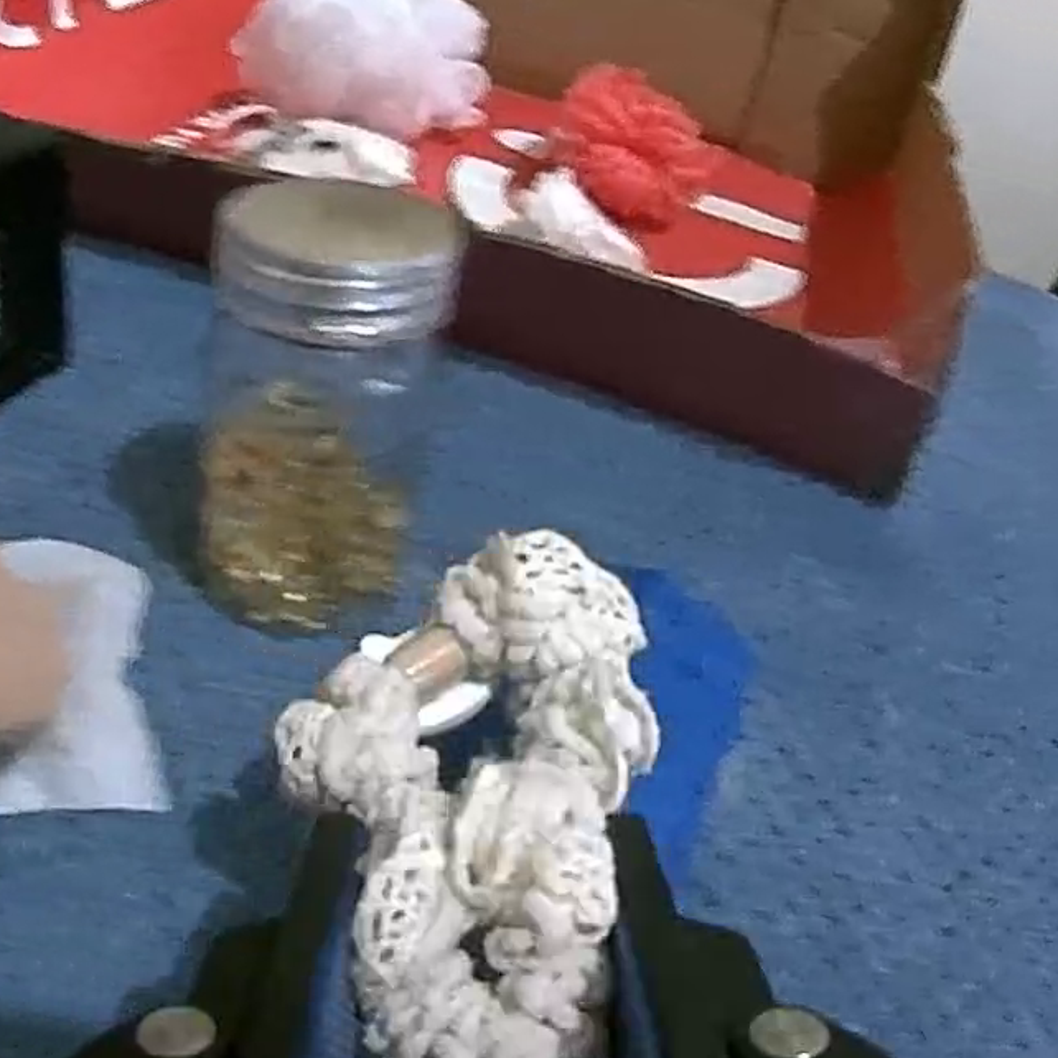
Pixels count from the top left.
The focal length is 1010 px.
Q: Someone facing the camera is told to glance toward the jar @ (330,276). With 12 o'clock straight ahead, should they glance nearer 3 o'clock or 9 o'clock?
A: 3 o'clock
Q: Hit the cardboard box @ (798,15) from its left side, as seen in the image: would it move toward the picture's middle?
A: No
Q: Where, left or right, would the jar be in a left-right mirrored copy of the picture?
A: Right
